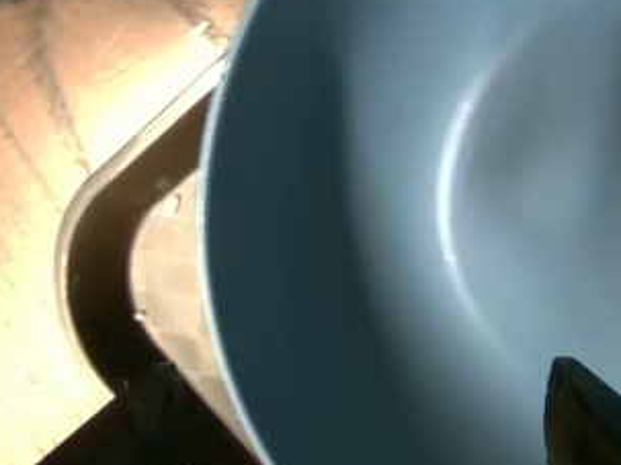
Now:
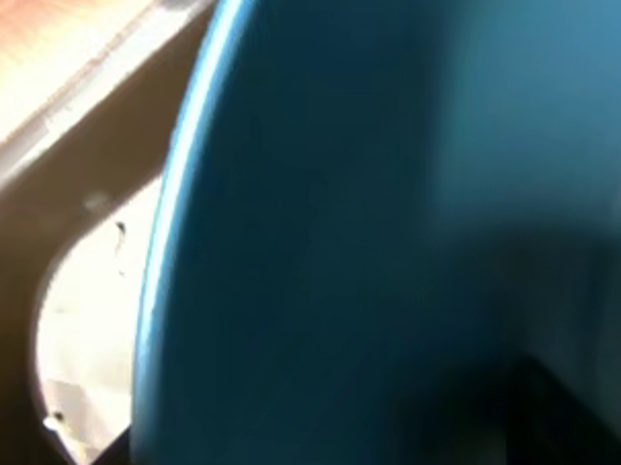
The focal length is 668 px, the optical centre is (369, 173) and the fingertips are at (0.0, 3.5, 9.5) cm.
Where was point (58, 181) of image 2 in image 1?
[142, 174]
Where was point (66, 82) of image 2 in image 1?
[148, 122]
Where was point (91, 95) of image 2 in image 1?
[161, 126]
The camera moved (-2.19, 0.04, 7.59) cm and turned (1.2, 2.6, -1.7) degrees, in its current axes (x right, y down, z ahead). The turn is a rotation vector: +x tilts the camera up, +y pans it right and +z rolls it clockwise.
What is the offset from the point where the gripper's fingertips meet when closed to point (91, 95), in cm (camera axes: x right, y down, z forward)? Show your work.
Same point in image 1: (161, 126)
Lens distortion: small
Without the rotation = (161, 126) rotated by (-1.2, -2.6, 1.7) degrees = (129, 133)
Disparity in x = 129 - 91 = 38 px
Pixels from centre = 129 - 369 = -240 px
Depth = (focal length * move right - pixels from centre * move ahead) / disparity = (668 * (-2.19) - (-240) * 7.59) / 38 = (-1462.92 - (-1821.6)) / 38 = 358.68 / 38 = 9.4 cm
Right of the camera = (x - centre x) * depth / focal length = (91 - 369) * 9.4 / 668 = -3.9 cm
Down from the camera = (y - centre y) * depth / focal length = (95 - 173) * 9.4 / 668 = -1.1 cm
Offset = (right, down, depth) - fingertips = (-3.9, -1.1, 9.4) - (0.0, 3.5, 9.5) = (-3.9, -4.6, -0.1) cm
Would closing now pinch that exact spot? no
